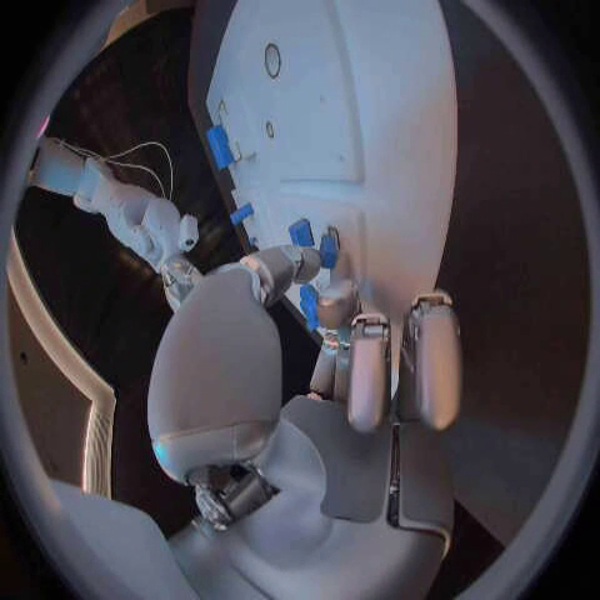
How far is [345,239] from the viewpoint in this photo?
0.411 feet

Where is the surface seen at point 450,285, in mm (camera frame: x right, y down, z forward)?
(84, -7, 74)

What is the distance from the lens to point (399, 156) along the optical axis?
2.54 inches

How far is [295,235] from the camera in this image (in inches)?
5.81

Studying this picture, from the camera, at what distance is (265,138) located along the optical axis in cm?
13.1

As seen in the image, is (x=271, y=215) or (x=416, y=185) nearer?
(x=416, y=185)

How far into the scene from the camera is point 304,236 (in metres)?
0.151

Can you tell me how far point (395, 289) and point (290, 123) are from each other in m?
0.124

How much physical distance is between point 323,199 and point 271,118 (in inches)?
2.92

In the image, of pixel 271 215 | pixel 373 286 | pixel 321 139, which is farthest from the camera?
pixel 271 215

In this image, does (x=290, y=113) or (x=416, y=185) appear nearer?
(x=416, y=185)

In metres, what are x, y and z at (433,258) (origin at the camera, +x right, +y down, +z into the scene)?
(0.073, -0.019, 0.076)

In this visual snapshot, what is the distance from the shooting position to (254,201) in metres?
0.246

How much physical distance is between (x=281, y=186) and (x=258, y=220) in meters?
0.117

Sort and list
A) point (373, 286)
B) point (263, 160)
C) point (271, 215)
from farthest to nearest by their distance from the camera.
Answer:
point (271, 215), point (263, 160), point (373, 286)

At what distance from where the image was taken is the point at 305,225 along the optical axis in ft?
0.483

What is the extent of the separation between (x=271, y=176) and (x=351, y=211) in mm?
111

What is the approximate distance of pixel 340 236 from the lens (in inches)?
5.06

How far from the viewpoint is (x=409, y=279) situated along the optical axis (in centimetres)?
9.7

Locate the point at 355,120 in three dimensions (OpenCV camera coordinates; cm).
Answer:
(2.9, -7.8, 6.8)

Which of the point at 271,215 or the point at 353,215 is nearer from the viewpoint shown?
the point at 353,215

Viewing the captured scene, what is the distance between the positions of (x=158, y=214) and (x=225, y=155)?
0.173 m

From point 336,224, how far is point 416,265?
65 millimetres
